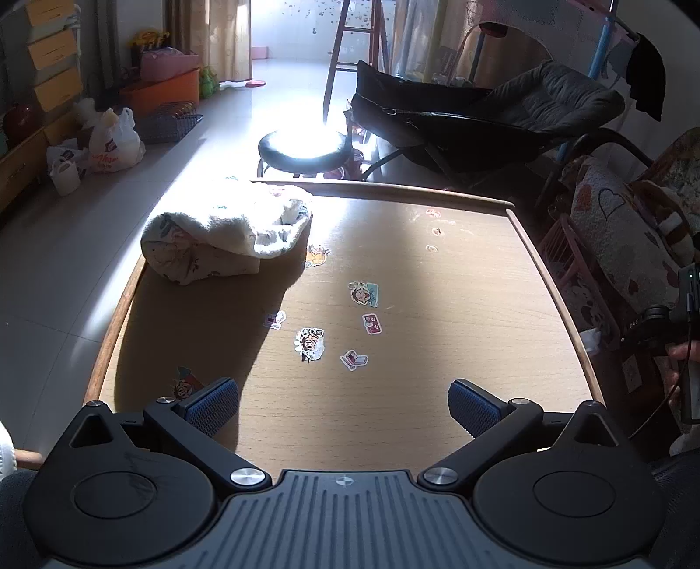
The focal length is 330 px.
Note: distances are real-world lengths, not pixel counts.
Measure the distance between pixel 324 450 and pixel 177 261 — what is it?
0.21 m

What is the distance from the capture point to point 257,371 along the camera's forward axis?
0.816 feet

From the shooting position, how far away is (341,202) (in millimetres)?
400

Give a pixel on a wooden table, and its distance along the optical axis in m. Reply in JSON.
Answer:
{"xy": [438, 307], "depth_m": 0.310}

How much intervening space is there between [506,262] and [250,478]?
386 mm

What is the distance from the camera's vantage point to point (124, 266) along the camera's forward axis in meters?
0.89

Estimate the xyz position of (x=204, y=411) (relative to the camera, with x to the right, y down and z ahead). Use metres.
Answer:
(-0.051, 0.039, 0.106)

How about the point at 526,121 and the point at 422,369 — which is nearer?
the point at 422,369

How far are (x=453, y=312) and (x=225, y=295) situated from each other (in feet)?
0.71

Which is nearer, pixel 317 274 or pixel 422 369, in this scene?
pixel 422 369

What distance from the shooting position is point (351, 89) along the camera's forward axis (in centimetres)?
208.5

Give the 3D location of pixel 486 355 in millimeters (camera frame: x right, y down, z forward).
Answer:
(130, 47, 280)

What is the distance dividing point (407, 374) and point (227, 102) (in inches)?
95.30

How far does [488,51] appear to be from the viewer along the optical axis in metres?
1.76

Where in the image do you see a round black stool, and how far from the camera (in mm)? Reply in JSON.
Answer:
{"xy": [301, 147], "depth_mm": 930}

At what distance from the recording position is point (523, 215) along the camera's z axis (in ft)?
4.15

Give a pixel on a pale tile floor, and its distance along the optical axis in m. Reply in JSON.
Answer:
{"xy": [87, 245], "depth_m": 0.932}

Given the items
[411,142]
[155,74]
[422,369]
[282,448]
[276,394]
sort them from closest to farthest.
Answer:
[282,448] < [276,394] < [422,369] < [411,142] < [155,74]

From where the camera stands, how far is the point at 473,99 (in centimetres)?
96.2

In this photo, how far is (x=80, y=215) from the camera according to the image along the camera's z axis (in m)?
1.04

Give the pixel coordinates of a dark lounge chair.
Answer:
[503, 118]
